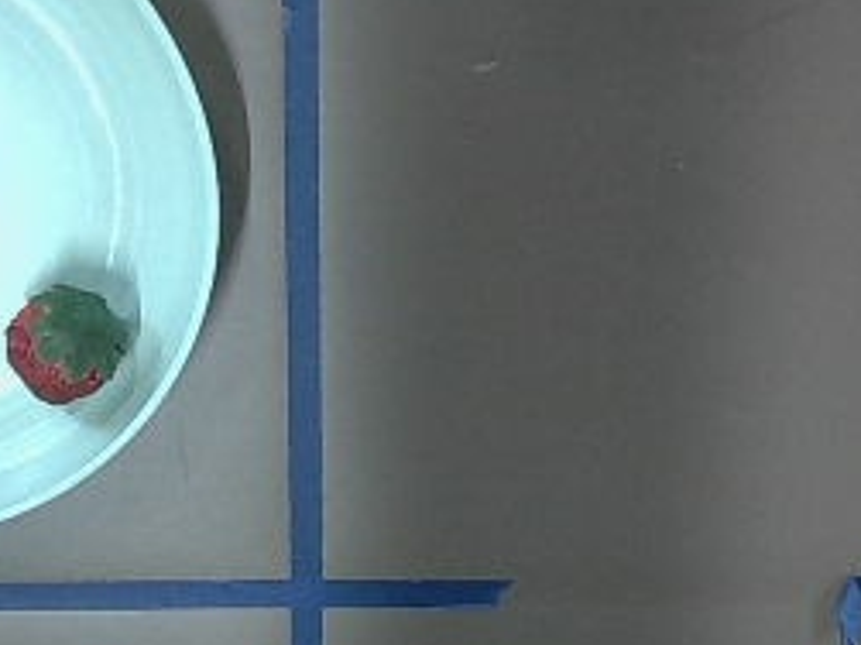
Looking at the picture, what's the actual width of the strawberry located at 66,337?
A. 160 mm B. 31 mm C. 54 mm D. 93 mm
B.
